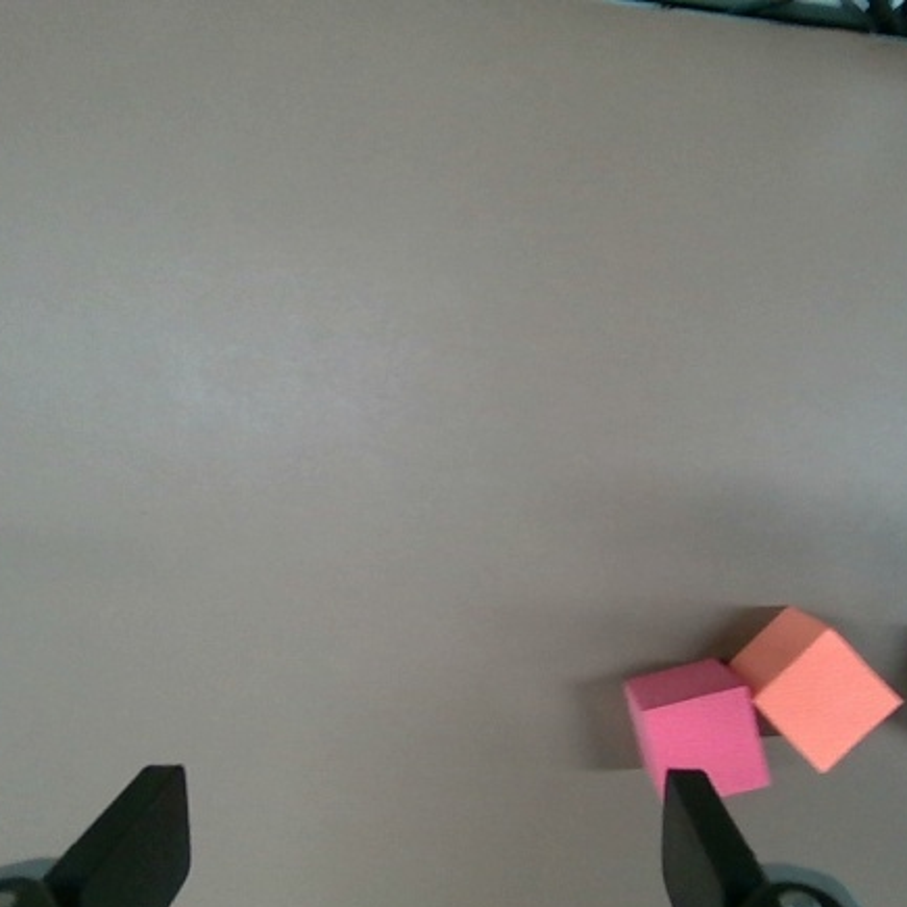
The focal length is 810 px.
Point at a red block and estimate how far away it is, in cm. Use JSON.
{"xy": [693, 718], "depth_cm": 45.3}
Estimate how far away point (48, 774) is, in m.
0.527
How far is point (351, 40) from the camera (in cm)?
48.4
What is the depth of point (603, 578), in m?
0.509
